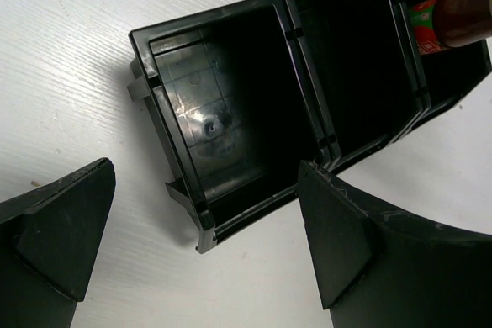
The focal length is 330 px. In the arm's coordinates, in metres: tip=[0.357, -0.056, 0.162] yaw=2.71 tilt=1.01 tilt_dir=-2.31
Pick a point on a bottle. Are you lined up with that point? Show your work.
Bottle: at (452, 20)
Going straight down, the gripper lands at: (137, 156)
Offset right in the picture ≈ 0.254 m
Offset up in the picture ≈ 0.122 m
Picture right, in the arm's axes = (cos(yaw), sin(yaw)) = (cos(2.71), sin(2.71)) = (-0.908, 0.418)
Picture up, in the arm's axes = (-sin(yaw), cos(yaw)) = (-0.418, -0.908)
Move = offset right · picture right + offset up · picture up = 0.254 · (-0.908, 0.418) + 0.122 · (-0.418, -0.908) = (-0.282, -0.005) m
Target = tip + move = (0.357, -0.056) + (-0.282, -0.005) = (0.075, -0.061) m
Distance to move = √((-0.282)² + (-0.005)²) = 0.282 m
Lined up (within 0.02 m)? 0.282 ≥ 0.02, so no
